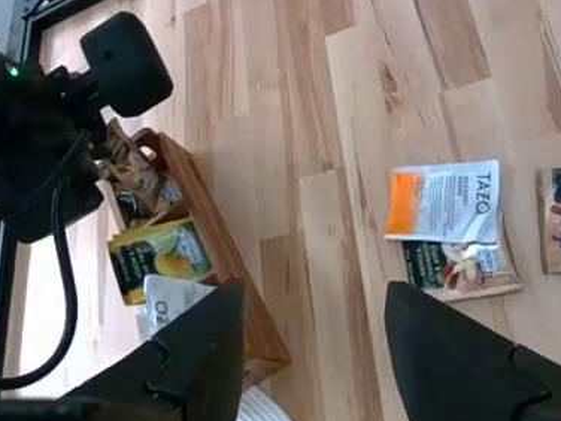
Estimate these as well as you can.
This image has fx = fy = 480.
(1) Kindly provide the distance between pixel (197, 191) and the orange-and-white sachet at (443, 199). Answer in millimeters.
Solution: About 218 mm, straight-line.
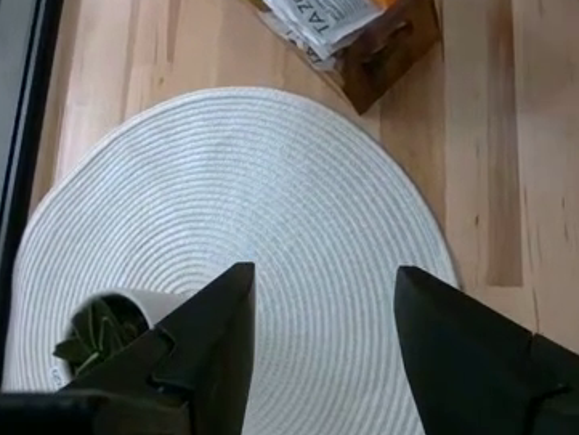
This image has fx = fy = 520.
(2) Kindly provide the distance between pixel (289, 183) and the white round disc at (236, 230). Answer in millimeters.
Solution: About 52 mm, straight-line.
